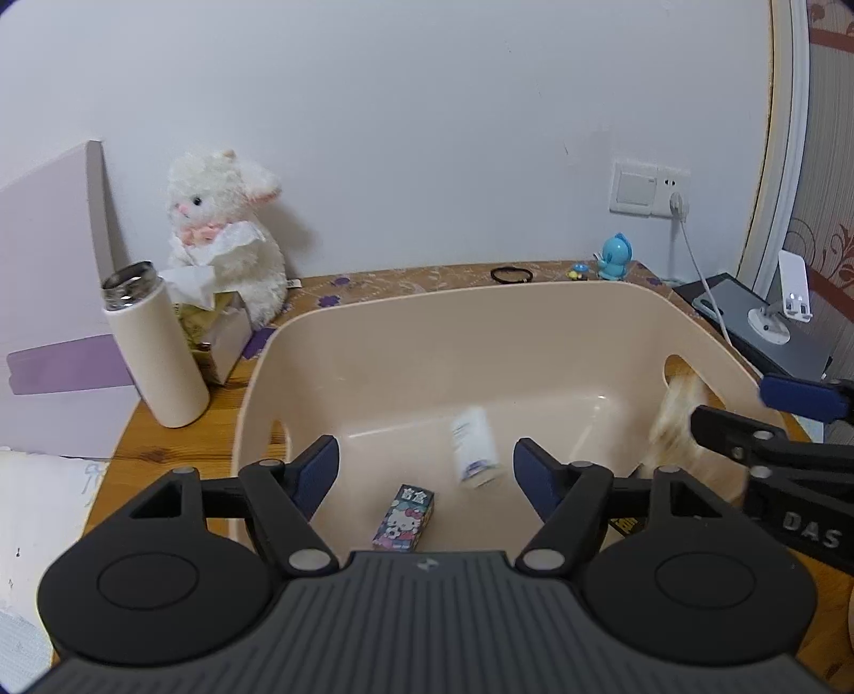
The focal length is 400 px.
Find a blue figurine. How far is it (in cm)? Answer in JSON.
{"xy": [617, 257], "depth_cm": 53.7}
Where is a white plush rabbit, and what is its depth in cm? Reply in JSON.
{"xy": [230, 230], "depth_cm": 40.7}
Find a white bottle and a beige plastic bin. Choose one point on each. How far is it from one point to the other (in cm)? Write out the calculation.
White bottle: pixel (474, 446), depth ≈ 31.0 cm
Beige plastic bin: pixel (374, 347), depth ≈ 29.2 cm
Offset in the image plane ≈ 11.0 cm
Depth offset = 31.0 − 29.2 = 1.8 cm
Straight-line distance = √(offset in the image plane² + depth offset²) = √(11.0² + 1.8²) = 11.1 cm
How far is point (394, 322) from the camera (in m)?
0.285
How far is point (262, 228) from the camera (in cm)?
46.4
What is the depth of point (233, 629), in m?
0.040
